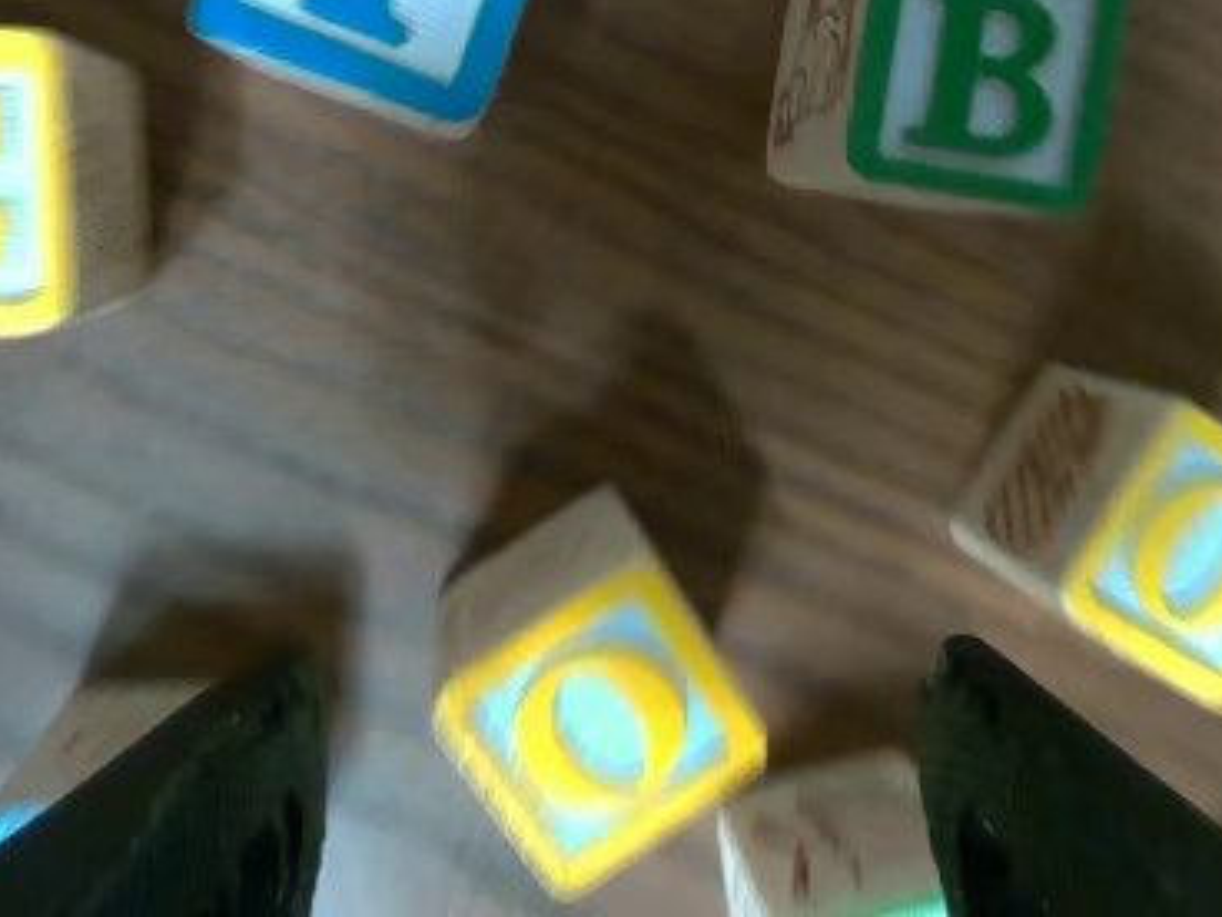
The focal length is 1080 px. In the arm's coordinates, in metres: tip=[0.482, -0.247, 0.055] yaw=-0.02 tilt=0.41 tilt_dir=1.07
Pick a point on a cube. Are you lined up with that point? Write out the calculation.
Cube: at (596, 722)
Going straight down, the gripper lands at: (562, 603)
Error right in the image: about 0.004 m
Error up in the image: about -0.013 m
Image right, in the arm's axes = (cos(yaw), sin(yaw)) = (cos(-0.02), sin(-0.02)) = (1.000, -0.020)
Image up, in the arm's axes = (-sin(yaw), cos(yaw)) = (0.020, 1.000)
Move = error right * image right + error up * image up = 0.004 * (1.000, -0.020) + (-0.013) * (0.020, 1.000) = (0.004, -0.013) m
New position = tip + move = (0.482, -0.247) + (0.004, -0.013) = (0.486, -0.260) m
Length of the move = sqrt(0.004^2 + (-0.013)^2) = 0.014 m
Lined up (within 0.02 m)? 0.014 < 0.02, so yes
